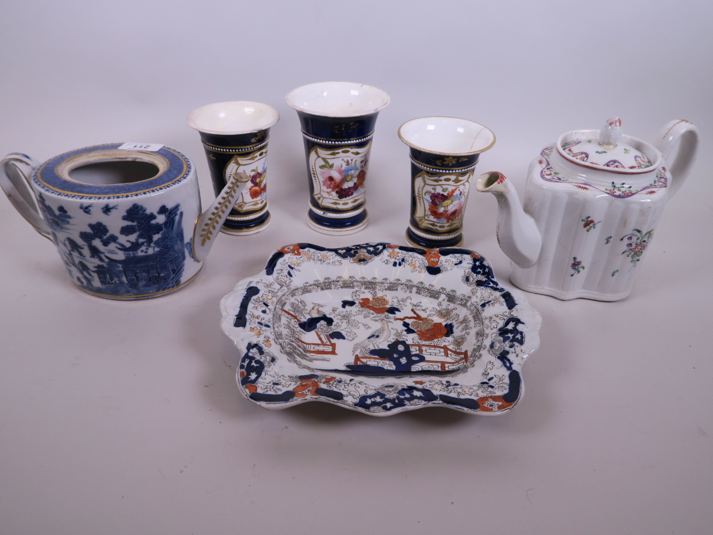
Please identify which of the white creamware teapot and the tall spill vase at (338, 150) is nearest the camera.

white creamware teapot

How big is the teapot lid along its longest side? (Unit: cm) Digits only.

7.7

Depth to the teapot handle at (684, 152), please. (Unit: cm) Digits only.

69.7

Width of the teapot handle at (684, 152) greater than 8.4 cm? True or false?

False

